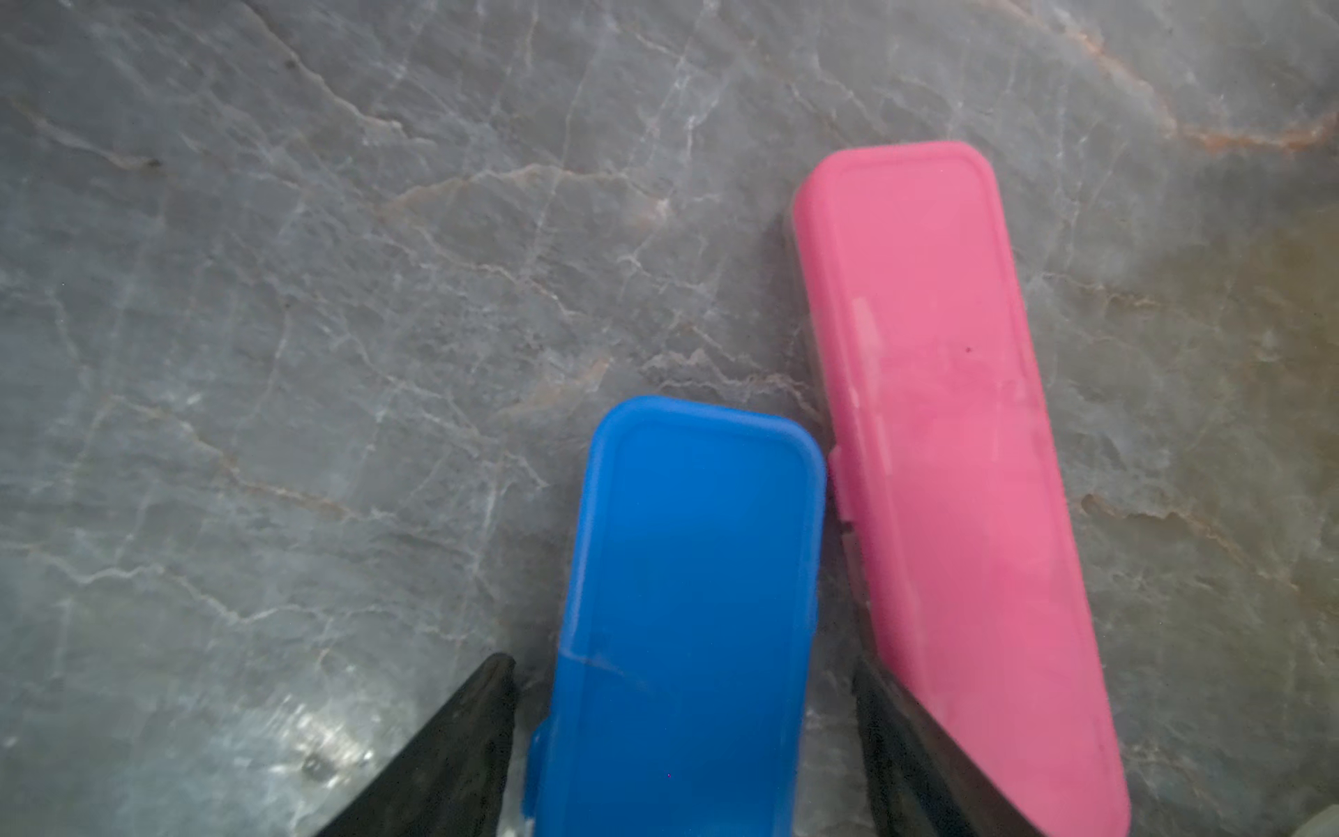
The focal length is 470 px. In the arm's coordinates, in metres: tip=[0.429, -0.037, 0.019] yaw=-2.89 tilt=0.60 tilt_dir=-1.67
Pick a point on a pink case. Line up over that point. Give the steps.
Pink case: at (941, 460)
Spot straight below the gripper: (671, 658)
Gap right in the picture ≈ 0.054 m
Gap up in the picture ≈ 0.041 m
Picture right, in the arm's axes = (cos(yaw), sin(yaw)) = (cos(-2.89), sin(-2.89)) = (-0.969, -0.249)
Picture up, in the arm's axes = (-sin(yaw), cos(yaw)) = (0.249, -0.969)
Move = gap right * picture right + gap up * picture up = 0.054 * (-0.969, -0.249) + 0.041 * (0.249, -0.969) = (-0.042, -0.053) m
New position = tip + move = (0.429, -0.037) + (-0.042, -0.053) = (0.387, -0.090) m
Distance to move = sqrt((-0.042)^2 + (-0.053)^2) = 0.068 m
Lined up before moving (within 0.02 m)? 0.068 >= 0.02, so no
